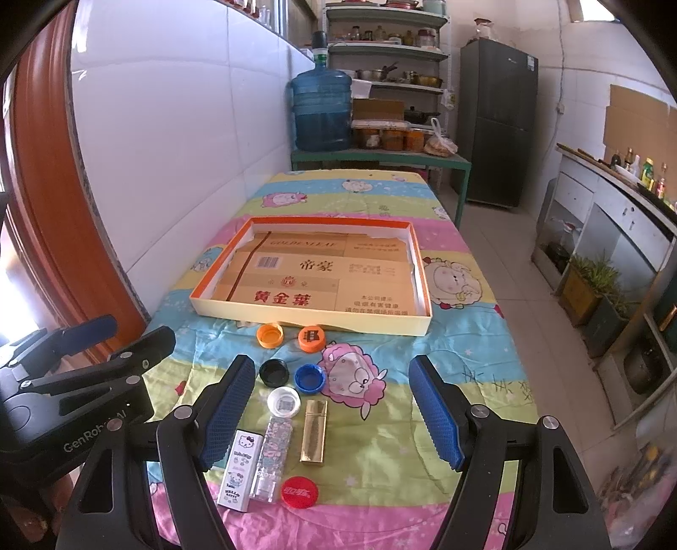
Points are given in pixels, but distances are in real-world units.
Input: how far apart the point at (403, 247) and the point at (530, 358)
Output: 864 millimeters or so.
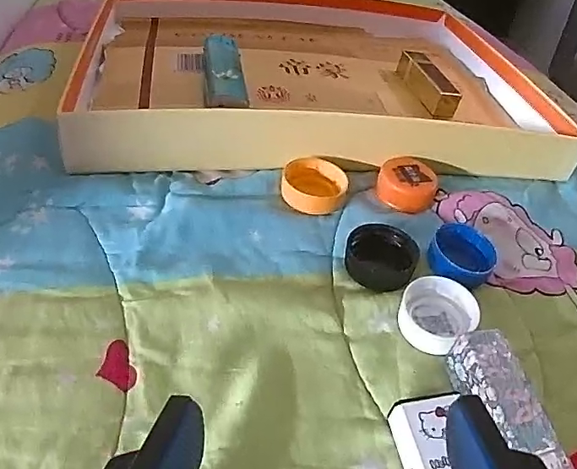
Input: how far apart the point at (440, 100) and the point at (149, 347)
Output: 245 millimeters or so.
